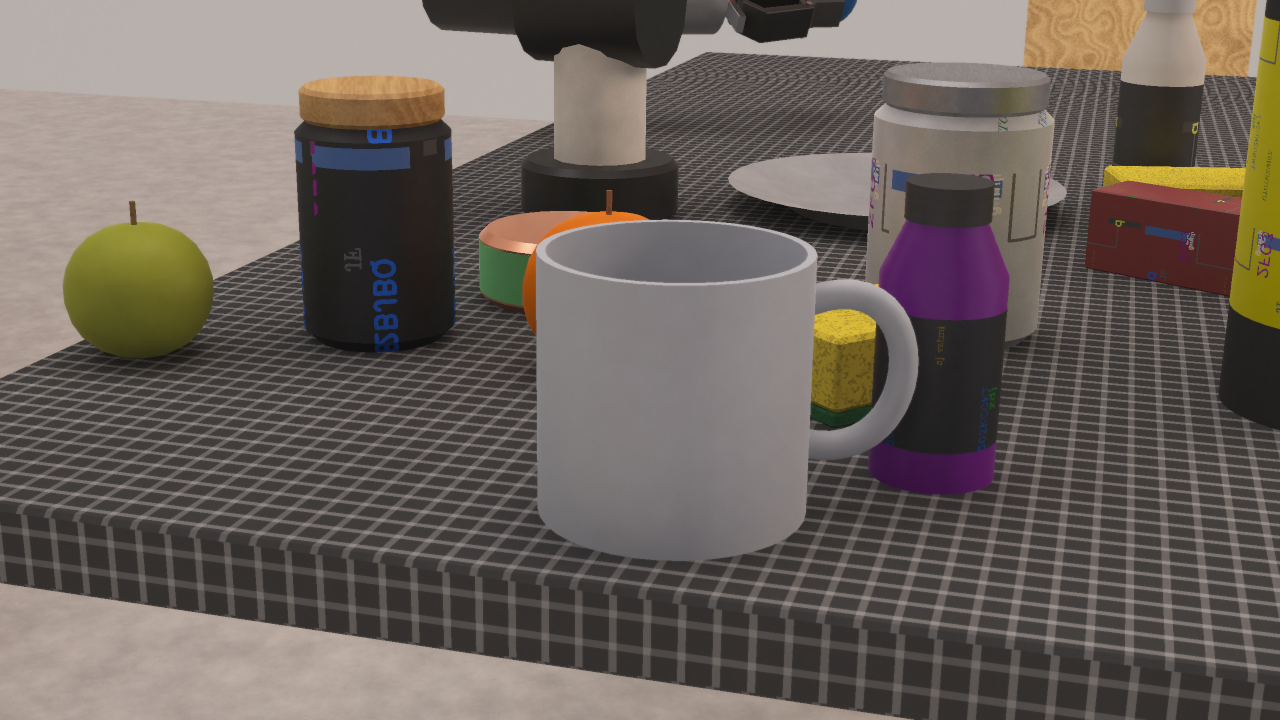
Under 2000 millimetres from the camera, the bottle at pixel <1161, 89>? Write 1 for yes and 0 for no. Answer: 1
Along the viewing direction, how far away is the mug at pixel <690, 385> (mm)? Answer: About 502 millimetres
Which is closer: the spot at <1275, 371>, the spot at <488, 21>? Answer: The spot at <1275, 371>
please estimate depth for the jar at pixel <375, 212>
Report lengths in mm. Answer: About 704 millimetres
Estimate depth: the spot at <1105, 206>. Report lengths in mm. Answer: About 875 millimetres
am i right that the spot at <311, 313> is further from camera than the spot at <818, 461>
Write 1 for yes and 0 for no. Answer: 1
